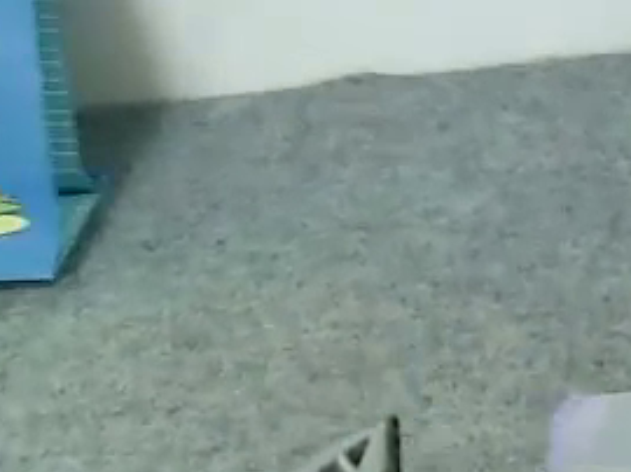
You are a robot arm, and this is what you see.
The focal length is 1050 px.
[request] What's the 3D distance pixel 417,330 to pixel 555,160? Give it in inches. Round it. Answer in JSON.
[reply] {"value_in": 5}
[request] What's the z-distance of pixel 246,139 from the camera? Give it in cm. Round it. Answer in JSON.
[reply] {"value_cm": 58}
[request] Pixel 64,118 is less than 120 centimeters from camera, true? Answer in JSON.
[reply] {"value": true}
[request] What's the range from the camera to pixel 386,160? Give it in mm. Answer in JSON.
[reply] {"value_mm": 541}
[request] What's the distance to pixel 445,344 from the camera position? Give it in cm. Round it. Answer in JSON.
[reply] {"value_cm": 44}
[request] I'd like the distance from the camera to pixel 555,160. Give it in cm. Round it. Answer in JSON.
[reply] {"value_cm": 51}
